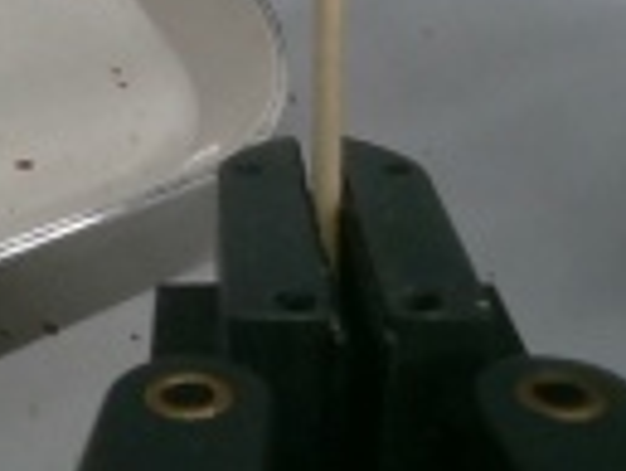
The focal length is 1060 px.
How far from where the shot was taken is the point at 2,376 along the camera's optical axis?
134 millimetres

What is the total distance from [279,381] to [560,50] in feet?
0.55

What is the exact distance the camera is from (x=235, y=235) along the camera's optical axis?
0.285ft

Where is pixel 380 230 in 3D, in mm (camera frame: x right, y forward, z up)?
(5, 86, 1)

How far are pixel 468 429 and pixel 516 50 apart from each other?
0.16 meters

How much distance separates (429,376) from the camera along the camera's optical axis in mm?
76

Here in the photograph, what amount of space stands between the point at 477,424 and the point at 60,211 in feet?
0.30

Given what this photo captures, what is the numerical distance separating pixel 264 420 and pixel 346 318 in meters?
0.02

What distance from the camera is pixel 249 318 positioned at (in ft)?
0.25

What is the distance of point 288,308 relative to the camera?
0.08 meters

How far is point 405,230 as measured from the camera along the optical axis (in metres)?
0.09

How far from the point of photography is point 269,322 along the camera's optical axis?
0.251 feet

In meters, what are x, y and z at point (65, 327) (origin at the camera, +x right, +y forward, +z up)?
(-0.034, 0.142, -0.012)

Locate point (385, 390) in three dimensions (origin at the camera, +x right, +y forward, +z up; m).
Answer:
(0.005, 0.076, -0.011)

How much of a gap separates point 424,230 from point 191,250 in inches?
3.02

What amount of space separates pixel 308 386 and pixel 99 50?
10.5cm

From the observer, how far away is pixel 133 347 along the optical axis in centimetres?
14.5

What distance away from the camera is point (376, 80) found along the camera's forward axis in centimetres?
19.8
